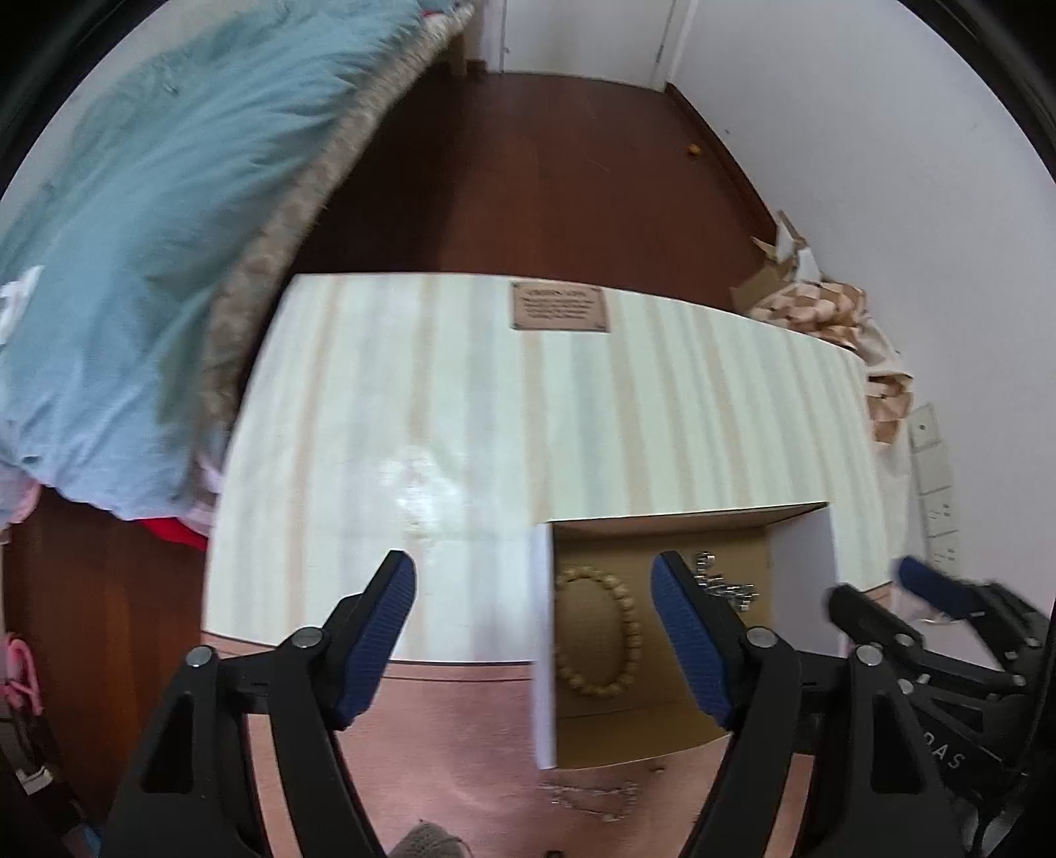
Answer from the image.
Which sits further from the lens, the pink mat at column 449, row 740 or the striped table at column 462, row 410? striped table
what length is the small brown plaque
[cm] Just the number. 8
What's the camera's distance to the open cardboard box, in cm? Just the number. 21
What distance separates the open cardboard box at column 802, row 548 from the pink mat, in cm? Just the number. 25
